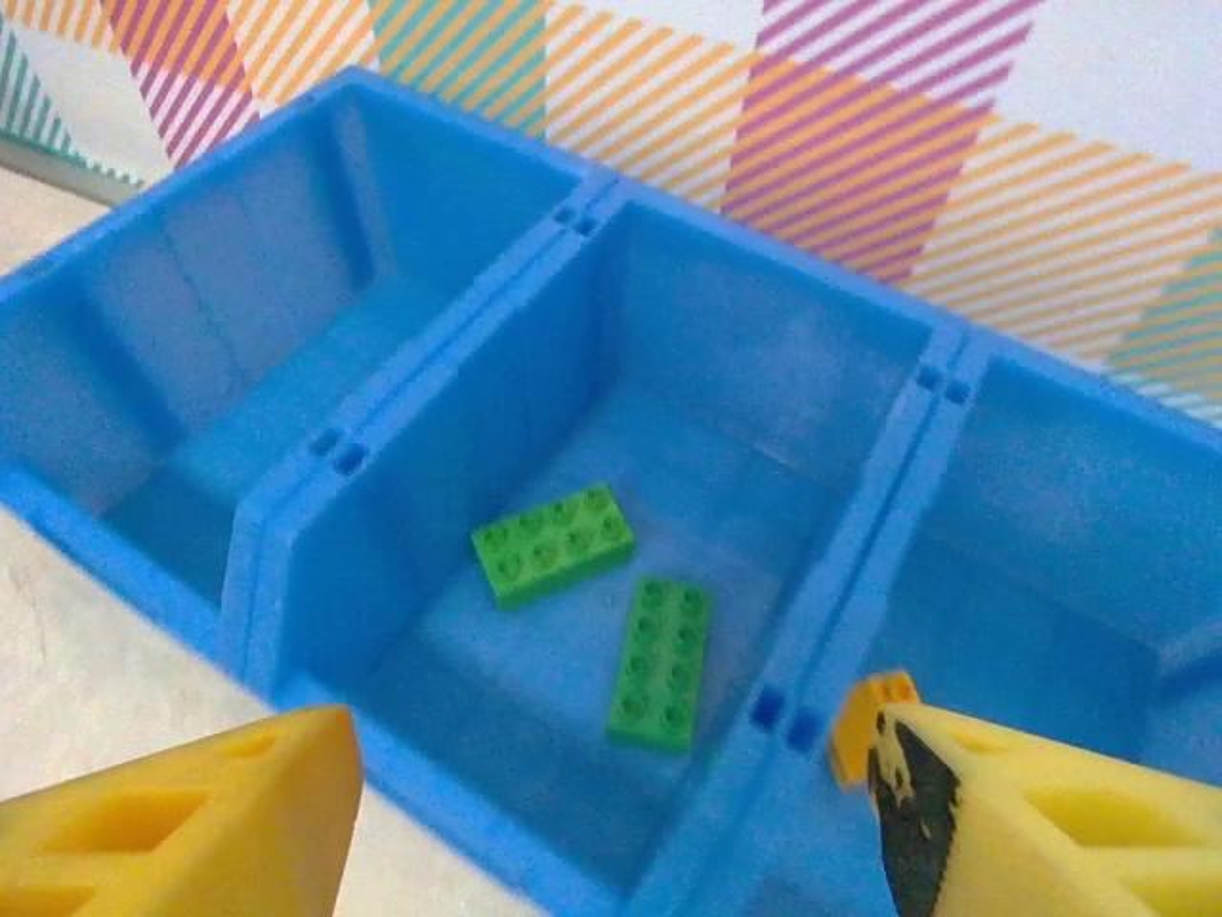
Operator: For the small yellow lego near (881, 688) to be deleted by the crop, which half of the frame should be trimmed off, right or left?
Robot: right
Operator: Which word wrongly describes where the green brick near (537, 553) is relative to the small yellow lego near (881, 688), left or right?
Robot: right
